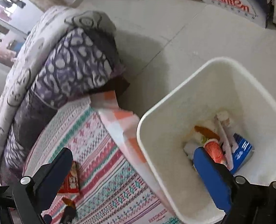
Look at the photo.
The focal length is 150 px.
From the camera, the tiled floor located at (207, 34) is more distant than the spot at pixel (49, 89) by 8.5 centimeters.
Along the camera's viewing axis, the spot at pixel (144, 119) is 26.8 centimeters out.
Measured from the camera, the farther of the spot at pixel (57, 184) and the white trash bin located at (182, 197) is the white trash bin located at (182, 197).
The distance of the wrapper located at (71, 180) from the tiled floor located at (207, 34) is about 70.2 centimeters.
